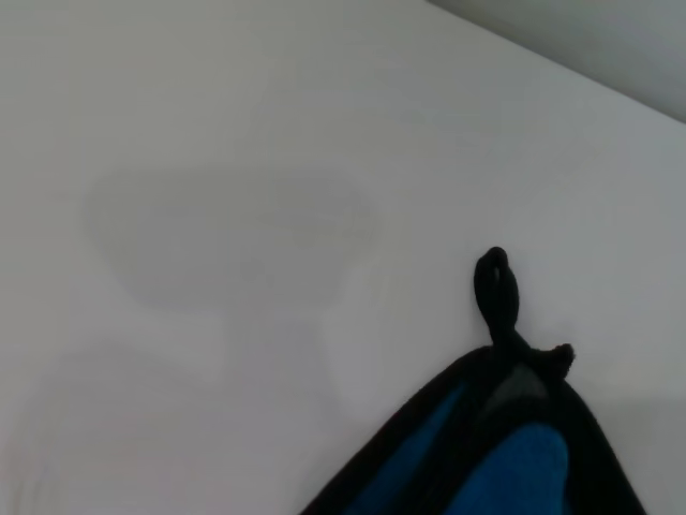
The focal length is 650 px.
Query: What is the depth value of the spot at (294, 343), in metres? Round it. Digits only.
Result: 0.24
Query: What's the distance from my viewpoint to the spot at (643, 300), in metres? Round it. Digits only.
Result: 0.26
Query: I need the actual distance from the spot at (535, 104) to the spot at (643, 300), not the on-screen one. In metres, please. Round it. Digits only.
Result: 0.11
Query: Does the spot at (418, 163) lie beyond 0.1 metres of the camera?
Result: Yes
Query: What's the distance from my viewpoint to the spot at (535, 104), in metres? Round it. Digits only.
Result: 0.31
